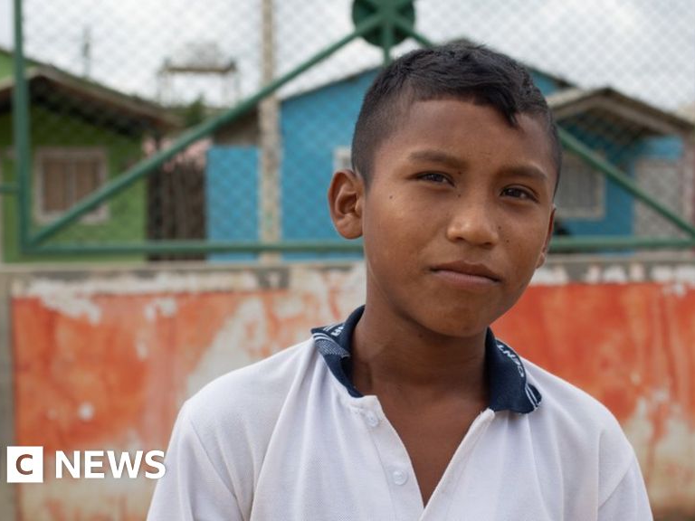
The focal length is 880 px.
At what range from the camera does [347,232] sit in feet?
4.89

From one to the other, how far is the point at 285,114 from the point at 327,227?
57cm

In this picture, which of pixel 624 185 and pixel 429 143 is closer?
pixel 429 143

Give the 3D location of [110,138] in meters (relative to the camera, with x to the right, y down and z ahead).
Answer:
(-1.10, -0.57, 4.12)

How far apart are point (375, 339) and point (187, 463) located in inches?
14.3

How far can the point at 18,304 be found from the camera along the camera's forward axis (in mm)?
3520

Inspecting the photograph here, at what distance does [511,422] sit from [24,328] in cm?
266

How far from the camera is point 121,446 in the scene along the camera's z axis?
3.62m

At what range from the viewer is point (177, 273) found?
363 centimetres

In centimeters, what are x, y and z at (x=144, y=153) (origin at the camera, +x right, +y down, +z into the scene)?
(-91, -48, 397)

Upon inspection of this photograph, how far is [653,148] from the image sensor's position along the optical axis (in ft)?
14.3

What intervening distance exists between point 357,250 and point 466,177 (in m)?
2.57

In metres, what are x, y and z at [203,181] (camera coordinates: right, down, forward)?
(-0.65, -0.36, 4.00)

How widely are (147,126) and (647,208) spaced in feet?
7.82

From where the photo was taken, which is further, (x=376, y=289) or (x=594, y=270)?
(x=594, y=270)

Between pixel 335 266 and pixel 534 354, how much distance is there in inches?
38.9

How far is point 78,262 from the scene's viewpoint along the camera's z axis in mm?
6598

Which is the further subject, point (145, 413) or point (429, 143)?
point (145, 413)

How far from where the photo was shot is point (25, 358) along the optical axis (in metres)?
3.53

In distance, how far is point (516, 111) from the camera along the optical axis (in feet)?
4.31

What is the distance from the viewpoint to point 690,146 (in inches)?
171
